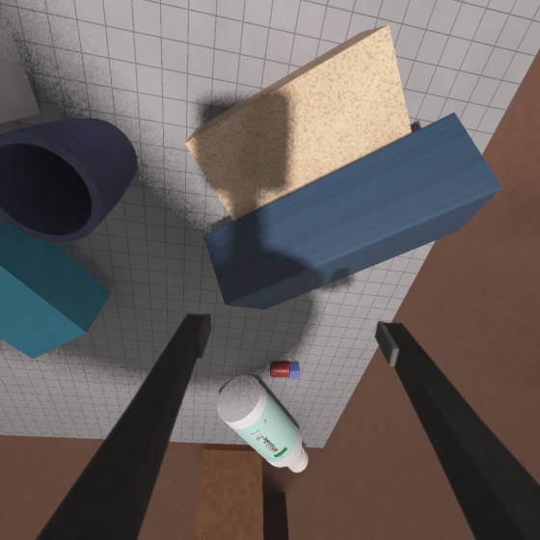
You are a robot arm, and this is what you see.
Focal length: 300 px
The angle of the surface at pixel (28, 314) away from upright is 90 deg.
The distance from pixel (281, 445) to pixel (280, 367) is 9.5 cm.
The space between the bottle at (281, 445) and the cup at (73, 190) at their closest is 22.5 cm.
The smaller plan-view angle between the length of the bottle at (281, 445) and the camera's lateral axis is 64 deg.
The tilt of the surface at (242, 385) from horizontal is 90 deg.
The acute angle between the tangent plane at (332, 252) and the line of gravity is 42 deg.
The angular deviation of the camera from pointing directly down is 35 deg.
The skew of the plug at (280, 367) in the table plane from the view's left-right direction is 4 deg.
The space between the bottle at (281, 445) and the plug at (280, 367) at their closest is 1.4 cm.
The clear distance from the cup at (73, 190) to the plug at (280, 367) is 21.7 cm.
